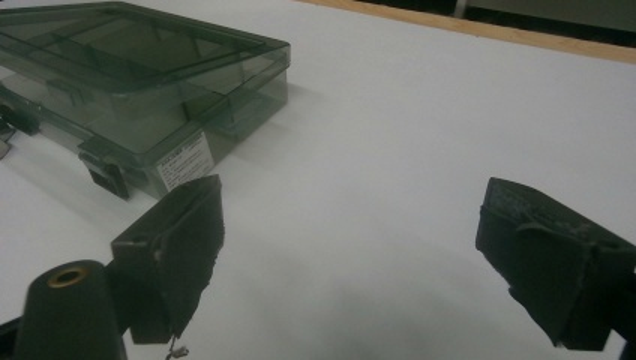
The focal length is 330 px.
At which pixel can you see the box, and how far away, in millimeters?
[135,83], 160 millimeters

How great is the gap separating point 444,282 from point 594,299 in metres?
0.098

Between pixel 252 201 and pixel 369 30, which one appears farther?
pixel 369 30

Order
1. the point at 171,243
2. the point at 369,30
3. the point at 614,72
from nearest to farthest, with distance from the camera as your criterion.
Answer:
the point at 171,243
the point at 614,72
the point at 369,30

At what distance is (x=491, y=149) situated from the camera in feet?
0.721

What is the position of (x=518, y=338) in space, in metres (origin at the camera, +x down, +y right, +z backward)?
(0.068, 0.086, -0.138)

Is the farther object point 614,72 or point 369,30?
point 369,30

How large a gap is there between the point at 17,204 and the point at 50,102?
65 mm

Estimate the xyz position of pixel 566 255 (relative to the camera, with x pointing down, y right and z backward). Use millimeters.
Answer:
(15, 49, -64)

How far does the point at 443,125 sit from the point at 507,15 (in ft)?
6.259

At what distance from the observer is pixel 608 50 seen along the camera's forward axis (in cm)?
35.8

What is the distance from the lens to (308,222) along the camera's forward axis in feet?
0.598

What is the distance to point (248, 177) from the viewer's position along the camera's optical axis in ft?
0.677

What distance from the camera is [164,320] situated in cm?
6.6

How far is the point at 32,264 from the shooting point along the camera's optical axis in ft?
0.547

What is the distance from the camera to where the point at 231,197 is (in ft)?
0.642

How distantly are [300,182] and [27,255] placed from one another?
151 millimetres

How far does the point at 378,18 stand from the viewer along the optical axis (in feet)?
1.252
